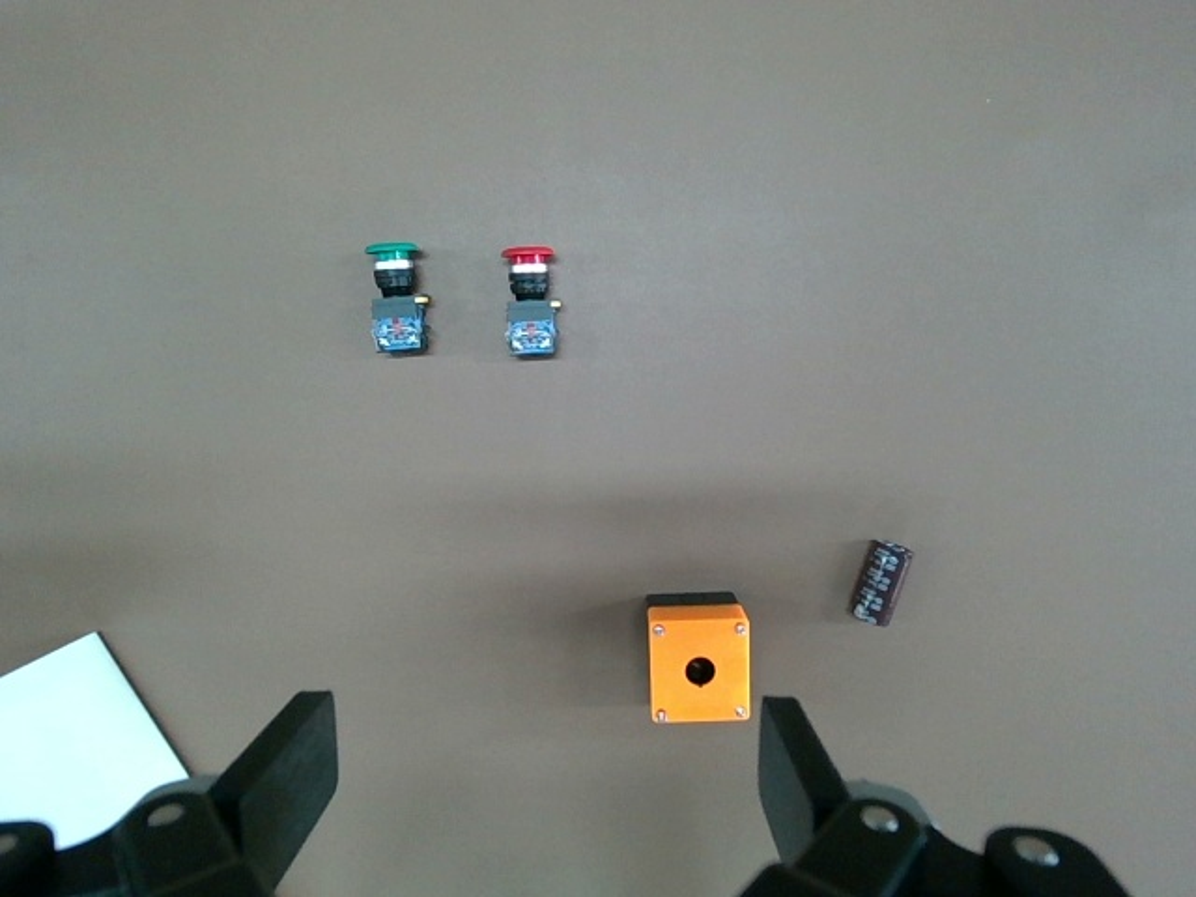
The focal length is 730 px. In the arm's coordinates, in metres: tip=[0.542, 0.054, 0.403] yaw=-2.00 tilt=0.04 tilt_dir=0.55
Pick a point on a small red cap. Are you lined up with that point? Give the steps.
Small red cap: pixel (520, 253)
Going straight down, the gripper lands at: (600, 478)
Offset right in the image ~ -0.054 m
Offset up in the image ~ 0.169 m
Image right, in the arm's axes = (cos(yaw), sin(yaw)) = (cos(-2.00), sin(-2.00)) = (-0.416, -0.909)
Image up, in the arm's axes = (-sin(yaw), cos(yaw)) = (0.909, -0.416)
Move = offset right * image right + offset up * image up = -0.054 * (-0.416, -0.909) + 0.169 * (0.909, -0.416) = (0.176, -0.021) m
Goal = tip + move = (0.542, 0.054) + (0.176, -0.021) = (0.718, 0.033) m
Length of the move = sqrt(0.176**2 + (-0.021)**2) = 0.177 m
Lined up (within 0.02 m)? 0.177 >= 0.02, so no
